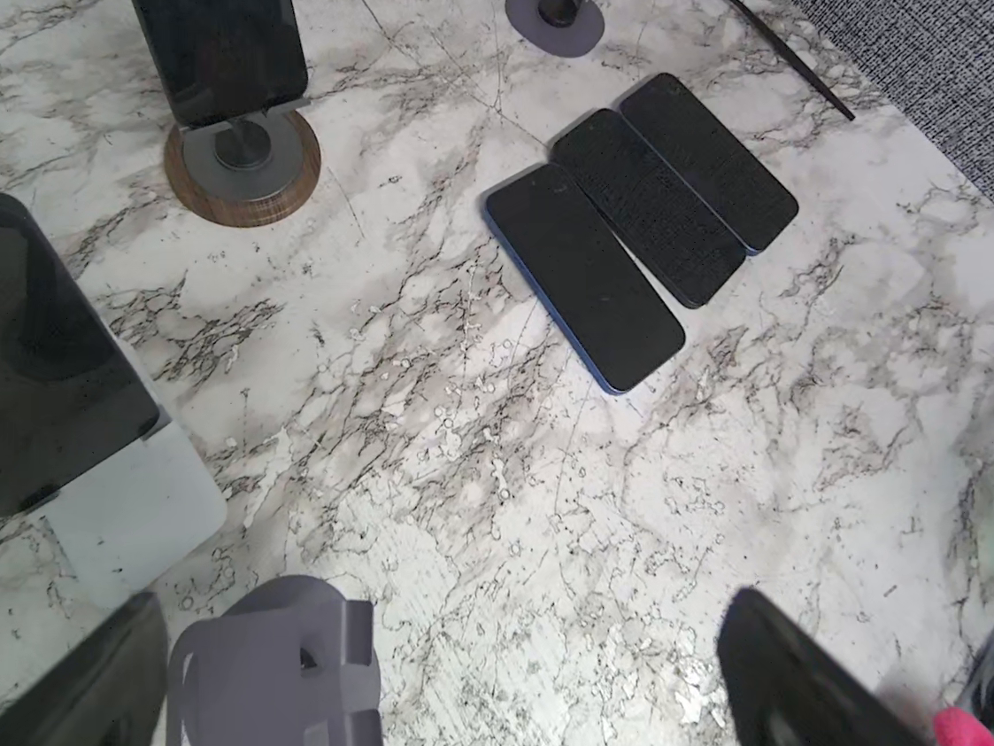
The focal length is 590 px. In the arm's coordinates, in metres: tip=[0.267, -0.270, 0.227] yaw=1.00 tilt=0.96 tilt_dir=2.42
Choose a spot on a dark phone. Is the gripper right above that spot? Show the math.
Dark phone: pixel (602, 300)
Going straight down, the gripper lands at: (351, 622)
Error right in the picture ≈ 0.153 m
Error up in the picture ≈ 0.169 m
Picture right, in the arm's axes = (cos(yaw), sin(yaw)) = (cos(1.00), sin(1.00)) = (0.540, 0.841)
Picture up, in the arm's axes = (-sin(yaw), cos(yaw)) = (-0.841, 0.540)
Move = error right × picture right + error up × picture up = 0.153 × (0.540, 0.841) + 0.169 × (-0.841, 0.540) = (-0.060, 0.220) m
Target = tip + move = (0.267, -0.270) + (-0.060, 0.220) = (0.207, -0.050) m
Distance to move = √((-0.060)² + 0.220²) = 0.228 m
Lined up (within 0.02 m)? 0.228 ≥ 0.02, so no
